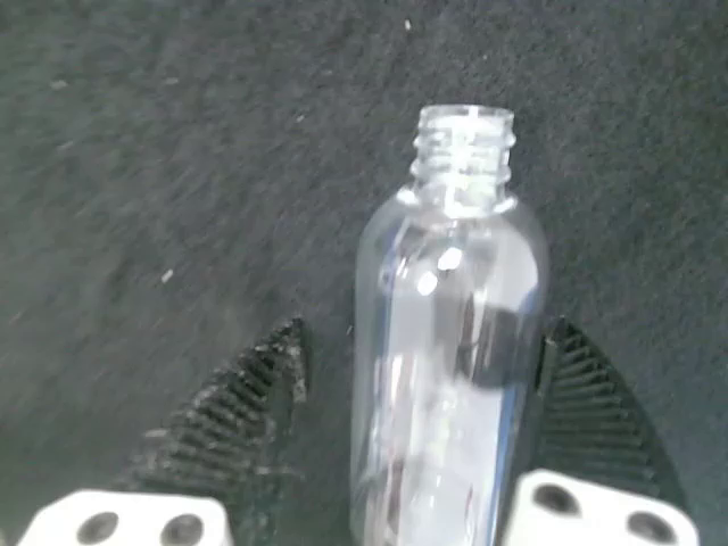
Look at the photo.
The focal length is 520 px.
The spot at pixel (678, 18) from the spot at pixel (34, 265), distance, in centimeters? 16.7 cm.
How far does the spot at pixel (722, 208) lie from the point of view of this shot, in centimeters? 14.1 cm.
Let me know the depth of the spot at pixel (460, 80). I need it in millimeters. 121 mm.
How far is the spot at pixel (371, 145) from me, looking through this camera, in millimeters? 125 mm.
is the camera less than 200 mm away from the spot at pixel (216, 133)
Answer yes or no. Yes.
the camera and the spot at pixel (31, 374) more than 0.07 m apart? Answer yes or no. Yes.
